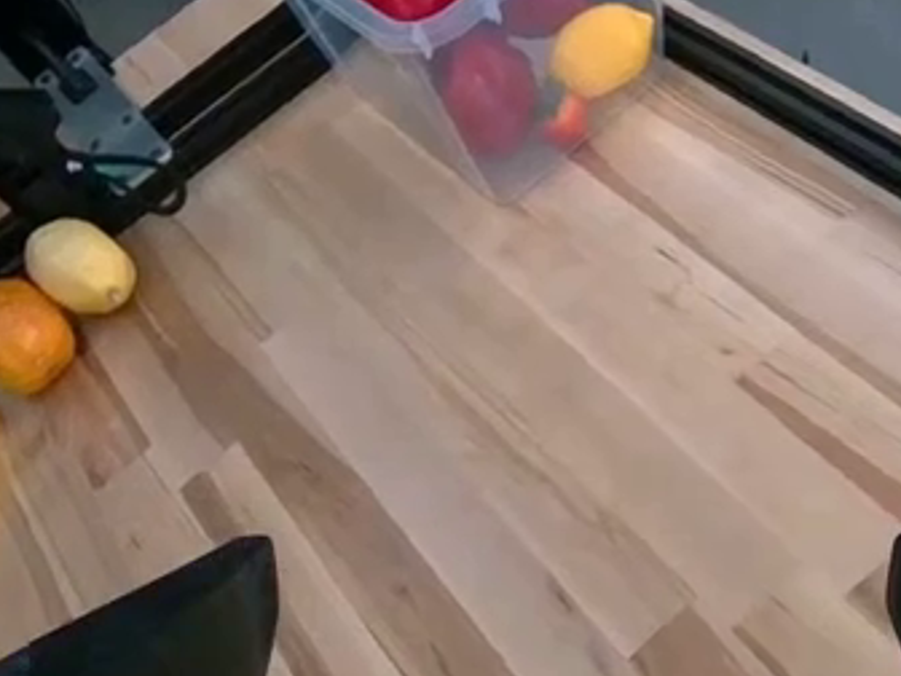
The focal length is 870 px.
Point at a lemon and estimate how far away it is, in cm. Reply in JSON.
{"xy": [599, 57], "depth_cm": 50.1}
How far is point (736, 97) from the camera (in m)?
0.530
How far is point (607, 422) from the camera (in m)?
0.456
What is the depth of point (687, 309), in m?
0.474
